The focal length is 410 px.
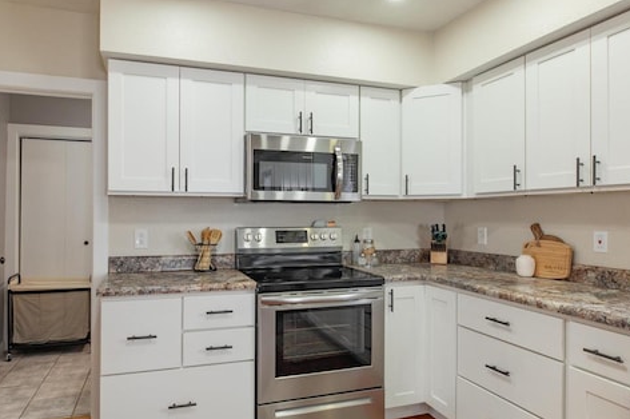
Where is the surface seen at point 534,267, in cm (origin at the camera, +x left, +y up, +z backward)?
(-130, -35, -255)

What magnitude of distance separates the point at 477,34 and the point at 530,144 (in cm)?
77

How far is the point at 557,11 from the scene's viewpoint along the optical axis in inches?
82.3

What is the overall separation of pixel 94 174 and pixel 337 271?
165 centimetres

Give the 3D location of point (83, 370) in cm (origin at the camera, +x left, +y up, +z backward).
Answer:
(193, -134, -326)

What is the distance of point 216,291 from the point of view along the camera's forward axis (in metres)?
2.14

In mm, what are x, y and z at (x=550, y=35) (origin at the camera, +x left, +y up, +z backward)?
(-1173, 873, -2149)

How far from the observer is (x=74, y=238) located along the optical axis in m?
3.98

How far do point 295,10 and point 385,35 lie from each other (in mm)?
656

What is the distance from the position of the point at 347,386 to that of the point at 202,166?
1.55 m

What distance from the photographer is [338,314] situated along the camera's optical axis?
93.2 inches

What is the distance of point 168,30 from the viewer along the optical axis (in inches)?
89.6

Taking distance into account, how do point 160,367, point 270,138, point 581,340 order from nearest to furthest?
point 581,340 → point 160,367 → point 270,138

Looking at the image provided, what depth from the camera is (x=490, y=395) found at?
2.15m

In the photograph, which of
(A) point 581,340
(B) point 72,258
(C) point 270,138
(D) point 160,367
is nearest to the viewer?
(A) point 581,340

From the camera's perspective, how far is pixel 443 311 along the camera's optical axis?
8.15 feet

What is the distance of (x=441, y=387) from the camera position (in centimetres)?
250

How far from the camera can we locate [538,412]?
1.90 meters

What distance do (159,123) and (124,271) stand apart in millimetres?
961

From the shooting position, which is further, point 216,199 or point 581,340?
point 216,199

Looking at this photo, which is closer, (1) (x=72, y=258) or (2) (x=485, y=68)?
(2) (x=485, y=68)

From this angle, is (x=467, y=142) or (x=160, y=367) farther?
(x=467, y=142)

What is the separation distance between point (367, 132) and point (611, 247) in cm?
151
